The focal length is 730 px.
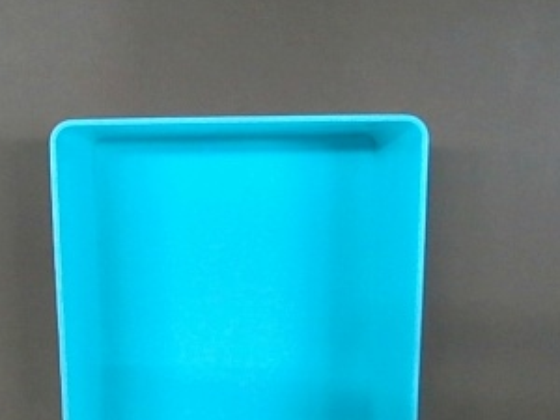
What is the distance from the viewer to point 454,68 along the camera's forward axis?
571mm

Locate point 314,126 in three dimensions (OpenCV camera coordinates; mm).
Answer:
(21, -54, 485)

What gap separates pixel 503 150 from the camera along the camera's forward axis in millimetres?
580

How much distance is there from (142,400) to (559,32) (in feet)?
1.396

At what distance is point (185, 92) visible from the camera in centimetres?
55.5

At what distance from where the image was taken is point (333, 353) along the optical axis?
580 millimetres

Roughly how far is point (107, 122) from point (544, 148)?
1.087 feet

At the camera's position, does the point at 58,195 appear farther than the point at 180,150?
No

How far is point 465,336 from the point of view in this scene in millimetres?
590

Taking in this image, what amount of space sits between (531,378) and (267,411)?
21.1 centimetres

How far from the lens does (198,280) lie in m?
0.566

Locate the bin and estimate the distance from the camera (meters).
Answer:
(238, 126), 0.500 meters

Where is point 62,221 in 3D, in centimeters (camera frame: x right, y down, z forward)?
(-14.5, 0.7, 46.9)

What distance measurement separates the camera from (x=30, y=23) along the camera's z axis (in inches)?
21.27

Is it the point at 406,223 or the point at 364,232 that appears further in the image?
the point at 364,232

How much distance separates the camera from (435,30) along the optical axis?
0.567 meters

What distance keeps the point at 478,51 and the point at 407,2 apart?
64 mm

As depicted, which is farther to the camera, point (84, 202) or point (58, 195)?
point (84, 202)
